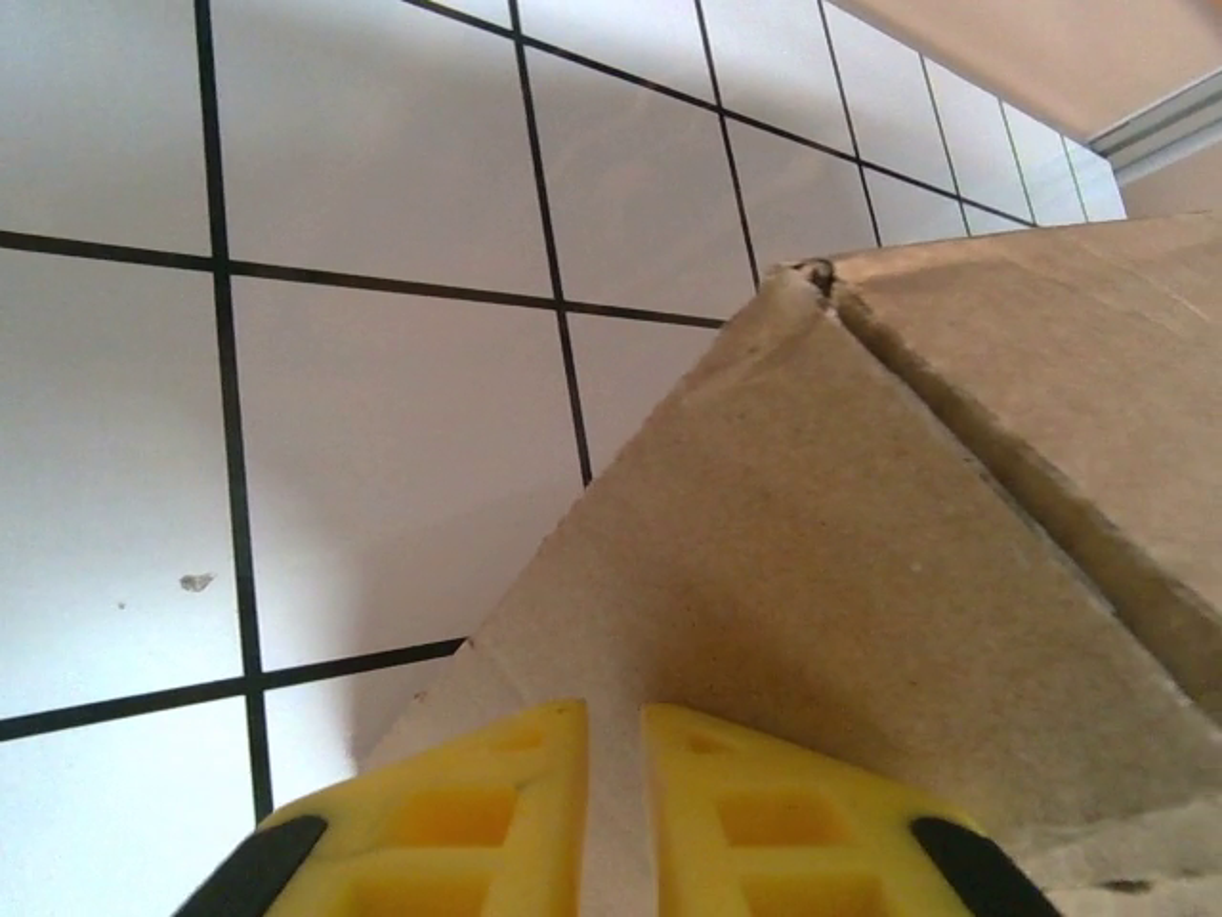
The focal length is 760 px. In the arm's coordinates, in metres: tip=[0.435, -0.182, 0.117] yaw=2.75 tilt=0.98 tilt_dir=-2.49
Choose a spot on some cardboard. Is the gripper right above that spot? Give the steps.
Cardboard: at (919, 581)
Where the gripper would land: (336, 733)
Error right in the image ≈ -0.001 m
Error up in the image ≈ 0.014 m
Image right, in the arm's axes = (cos(yaw), sin(yaw)) = (cos(2.75), sin(2.75)) = (-0.924, 0.382)
Image up, in the arm's axes = (-sin(yaw), cos(yaw)) = (-0.382, -0.924)
Move = error right × image right + error up × image up = -0.001 × (-0.924, 0.382) + 0.014 × (-0.382, -0.924) = (-0.004, -0.013) m
Goal = tip + move = (0.435, -0.182) + (-0.004, -0.013) = (0.431, -0.195) m
Distance to move = √((-0.004)² + (-0.013)²) = 0.014 m
Lined up (within 0.02 m)? 0.014 < 0.02, so yes
